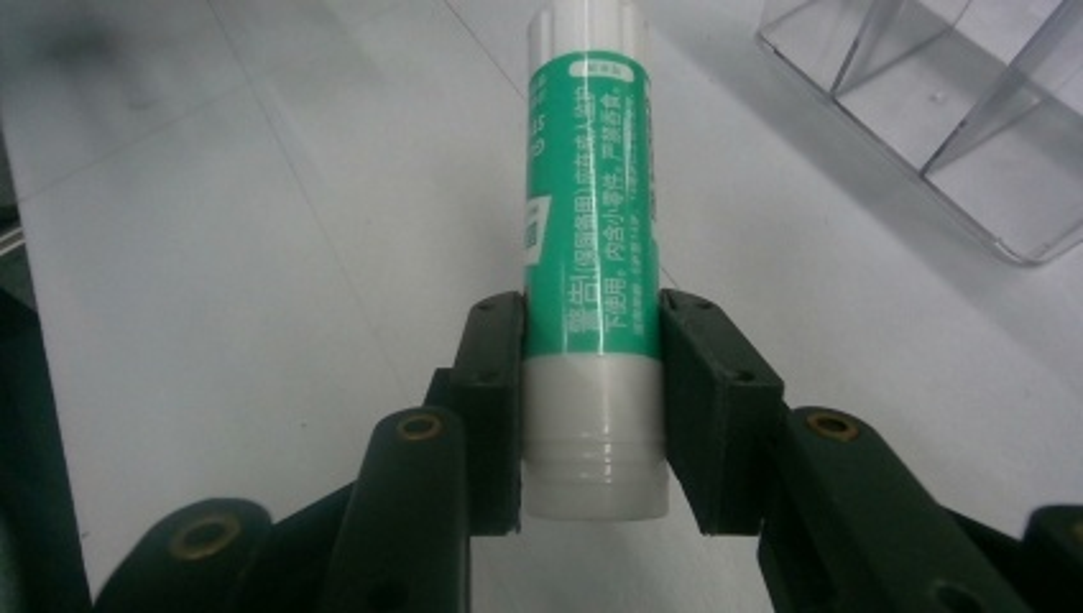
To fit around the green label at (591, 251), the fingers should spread 1.9 cm.
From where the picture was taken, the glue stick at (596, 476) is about 7.6 cm away.
